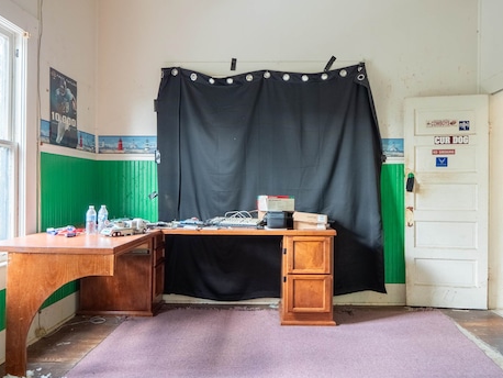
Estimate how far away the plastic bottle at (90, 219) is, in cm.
339.5
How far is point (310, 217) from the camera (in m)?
3.91
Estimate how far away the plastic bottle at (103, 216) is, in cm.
372.1
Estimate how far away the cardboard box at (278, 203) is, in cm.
393.2
